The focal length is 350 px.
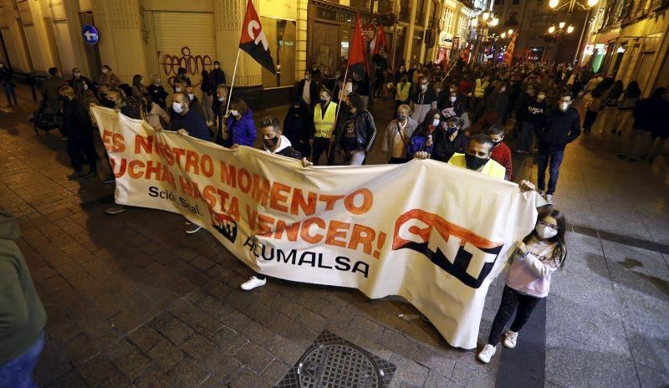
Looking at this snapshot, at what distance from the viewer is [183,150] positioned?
4527mm

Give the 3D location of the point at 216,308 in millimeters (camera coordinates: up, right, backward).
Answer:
(-1191, -1226, -3658)

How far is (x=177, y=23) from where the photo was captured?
496 inches

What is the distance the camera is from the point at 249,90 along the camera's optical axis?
13172 mm

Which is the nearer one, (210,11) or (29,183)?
(29,183)

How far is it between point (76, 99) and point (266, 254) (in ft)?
17.8

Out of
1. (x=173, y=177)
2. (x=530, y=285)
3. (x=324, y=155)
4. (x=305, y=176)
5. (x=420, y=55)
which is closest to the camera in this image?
(x=530, y=285)

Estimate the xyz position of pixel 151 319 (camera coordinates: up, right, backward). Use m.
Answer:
(-1.24, -1.81, -3.49)

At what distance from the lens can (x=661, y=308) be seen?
397 centimetres

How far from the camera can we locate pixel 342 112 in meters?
6.29

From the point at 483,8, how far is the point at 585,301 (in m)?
68.0

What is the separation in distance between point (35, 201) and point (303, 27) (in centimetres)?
1284

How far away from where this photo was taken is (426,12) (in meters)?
31.1

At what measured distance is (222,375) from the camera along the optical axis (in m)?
2.94

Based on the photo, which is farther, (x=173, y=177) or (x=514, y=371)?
(x=173, y=177)

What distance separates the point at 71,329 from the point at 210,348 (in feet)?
4.51

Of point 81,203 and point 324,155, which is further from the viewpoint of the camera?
point 324,155

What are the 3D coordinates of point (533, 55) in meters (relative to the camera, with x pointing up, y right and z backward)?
(22.14, 31.90, -56.47)

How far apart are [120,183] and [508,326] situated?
5571 mm

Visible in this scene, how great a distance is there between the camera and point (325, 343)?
3293 millimetres

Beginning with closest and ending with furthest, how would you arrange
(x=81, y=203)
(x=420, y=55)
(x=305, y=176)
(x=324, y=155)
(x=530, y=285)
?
(x=530, y=285), (x=305, y=176), (x=81, y=203), (x=324, y=155), (x=420, y=55)

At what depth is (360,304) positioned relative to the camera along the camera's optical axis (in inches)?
150

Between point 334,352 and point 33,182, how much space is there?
6.92m
